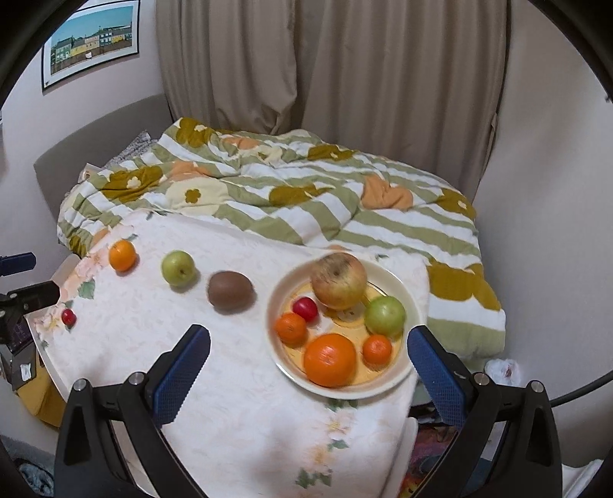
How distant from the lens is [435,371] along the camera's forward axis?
77 mm

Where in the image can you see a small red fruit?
[69,316]

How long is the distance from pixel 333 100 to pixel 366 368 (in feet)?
4.482

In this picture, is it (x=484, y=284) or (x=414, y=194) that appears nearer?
(x=484, y=284)

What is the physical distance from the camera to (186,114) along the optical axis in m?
1.305

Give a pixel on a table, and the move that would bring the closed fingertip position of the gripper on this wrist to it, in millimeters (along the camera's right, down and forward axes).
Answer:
(245, 428), offset (-69, 145, 73)

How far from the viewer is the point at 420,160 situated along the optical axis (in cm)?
118.7

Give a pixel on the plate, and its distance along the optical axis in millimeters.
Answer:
(407, 296), 295 millimeters

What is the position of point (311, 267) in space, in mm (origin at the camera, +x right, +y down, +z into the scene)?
(6, 7, 331)

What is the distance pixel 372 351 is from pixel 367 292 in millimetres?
106

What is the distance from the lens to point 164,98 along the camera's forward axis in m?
1.179

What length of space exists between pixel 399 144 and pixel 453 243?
788mm

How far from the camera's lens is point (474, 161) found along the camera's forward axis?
95.2 centimetres

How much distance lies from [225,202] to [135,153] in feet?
2.944

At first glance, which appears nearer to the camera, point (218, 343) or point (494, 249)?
point (218, 343)

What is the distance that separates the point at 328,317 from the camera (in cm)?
30.0

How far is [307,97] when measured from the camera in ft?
3.659

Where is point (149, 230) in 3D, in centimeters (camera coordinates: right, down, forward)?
(-33.5, -6.8, 41.6)

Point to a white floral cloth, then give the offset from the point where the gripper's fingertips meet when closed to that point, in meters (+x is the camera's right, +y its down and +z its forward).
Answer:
(127,344), offset (-0.261, 0.083, 0.120)

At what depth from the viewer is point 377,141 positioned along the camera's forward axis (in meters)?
1.209

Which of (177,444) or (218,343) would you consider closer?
(177,444)
